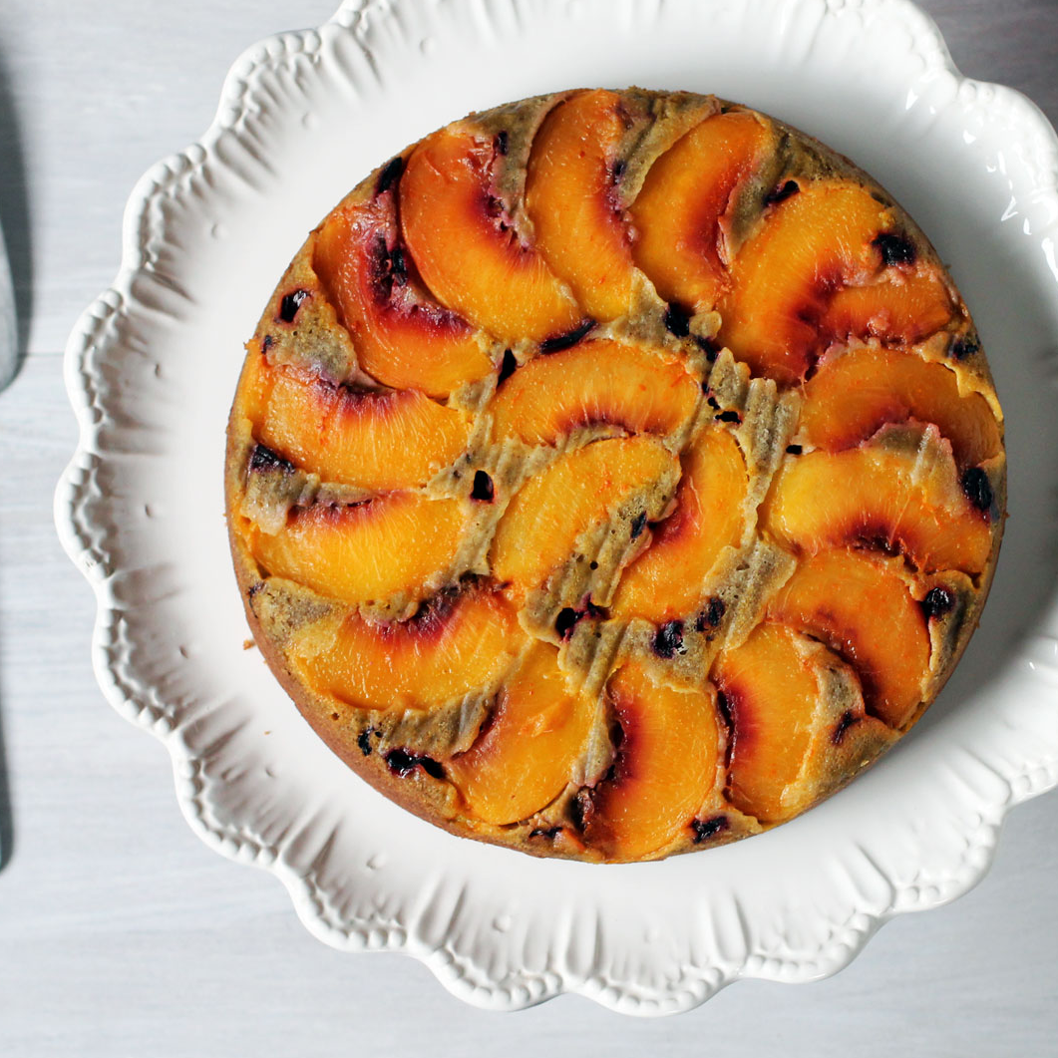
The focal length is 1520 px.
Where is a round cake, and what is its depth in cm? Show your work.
Location: (615, 474)
Endpoints: (262, 647), (962, 306)
Span in the image = √((962 - 262)² + (647 - 306)²) = 779 px
Physical span ≈ 20.8 cm
Depth = focal length × physical span / span in the image = 1520 × 20.8 / 779 = 40.6 cm
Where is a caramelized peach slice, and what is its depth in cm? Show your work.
Location: (581, 200)
Endpoints: (573, 93), (593, 318)
Span in the image = √((593 - 573)² + (318 - 93)²) = 226 px
Physical span ≈ 6.1 cm
Depth = focal length × physical span / span in the image = 1520 × 6.1 / 226 = 41.0 cm
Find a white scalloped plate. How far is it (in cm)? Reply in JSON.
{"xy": [494, 59], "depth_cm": 45.3}
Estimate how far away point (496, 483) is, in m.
0.407
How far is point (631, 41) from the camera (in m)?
0.452
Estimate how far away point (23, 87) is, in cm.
51.2
